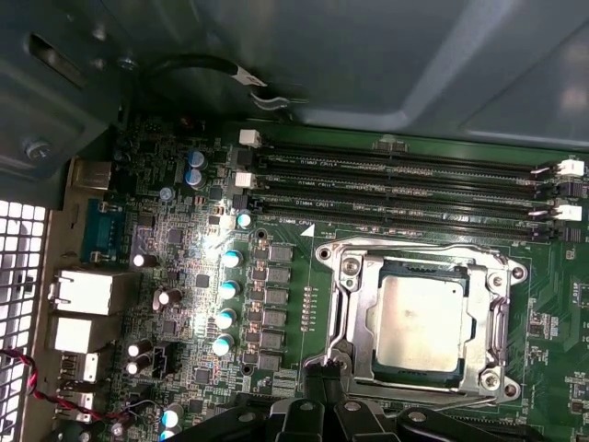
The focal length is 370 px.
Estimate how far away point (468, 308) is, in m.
0.169
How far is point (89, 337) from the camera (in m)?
0.154
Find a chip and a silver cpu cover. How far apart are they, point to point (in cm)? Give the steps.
Chip: at (201, 283), depth ~ 18.0 cm
Silver cpu cover: at (418, 331), depth ~ 16.9 cm
Offset across the image ~ 10.6 cm
Depth offset = 18.0 - 16.9 = 1.1 cm
Distance = sqrt(offset across the image**2 + depth offset**2) = sqrt(10.6**2 + 1.1**2) = 10.7 cm
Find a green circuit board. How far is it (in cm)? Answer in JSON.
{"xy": [189, 229], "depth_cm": 18.3}
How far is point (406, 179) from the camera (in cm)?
17.9
